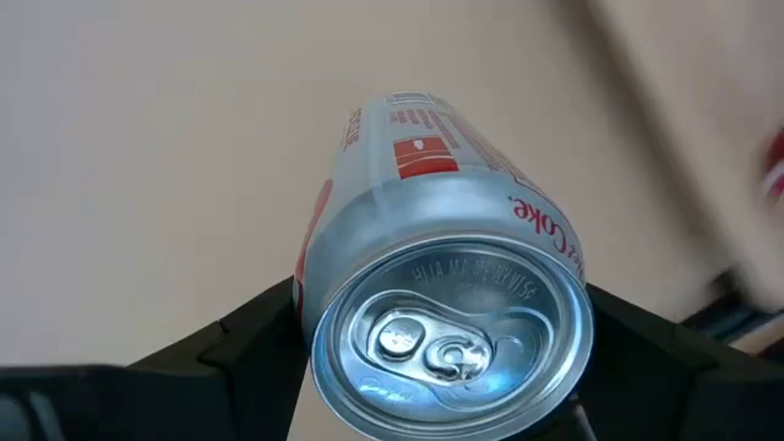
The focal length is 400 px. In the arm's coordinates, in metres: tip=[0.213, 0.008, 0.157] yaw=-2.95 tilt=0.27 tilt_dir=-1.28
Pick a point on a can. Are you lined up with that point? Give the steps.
Can: at (442, 301)
Going straight down, the gripper lands at: (432, 289)
Error right in the image ≈ -0.001 m
Error up in the image ≈ 0.006 m, after correcting for the viewing angle (in raw pixels, the point is below the landing spot)
Image right, in the arm's axes = (cos(yaw), sin(yaw)) = (cos(-2.95), sin(-2.95)) = (-0.982, -0.190)
Image up, in the arm's axes = (-sin(yaw), cos(yaw)) = (0.190, -0.982)
Move = error right · image right + error up · image up = -0.001 · (-0.982, -0.190) + 0.006 · (0.190, -0.982) = (0.002, -0.006) m
Target = tip + move = (0.213, 0.008) + (0.002, -0.006) = (0.215, 0.002) m
Distance to move = √(0.002² + (-0.006)²) = 0.006 m
Lined up (within 0.02 m)? 0.006 < 0.02, so yes
